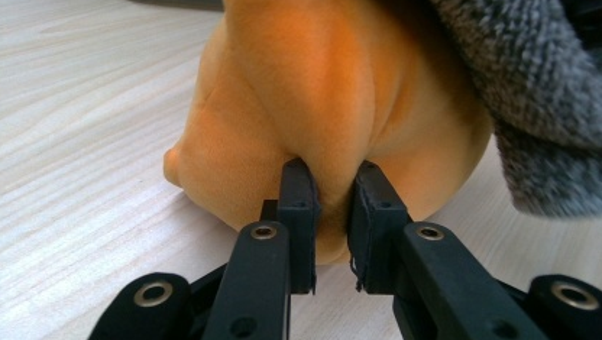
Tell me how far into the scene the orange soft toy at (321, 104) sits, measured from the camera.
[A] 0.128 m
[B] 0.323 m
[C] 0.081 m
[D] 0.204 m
[C] 0.081 m
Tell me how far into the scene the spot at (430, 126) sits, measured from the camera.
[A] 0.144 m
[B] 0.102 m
[B] 0.102 m
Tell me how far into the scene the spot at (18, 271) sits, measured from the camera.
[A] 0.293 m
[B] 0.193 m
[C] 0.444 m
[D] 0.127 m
[D] 0.127 m
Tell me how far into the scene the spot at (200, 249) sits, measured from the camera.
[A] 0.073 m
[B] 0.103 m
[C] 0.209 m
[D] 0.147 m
[D] 0.147 m
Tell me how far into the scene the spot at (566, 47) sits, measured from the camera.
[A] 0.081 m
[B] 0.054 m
[A] 0.081 m
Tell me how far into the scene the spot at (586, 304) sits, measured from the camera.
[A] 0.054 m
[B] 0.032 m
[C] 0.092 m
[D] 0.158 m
[A] 0.054 m
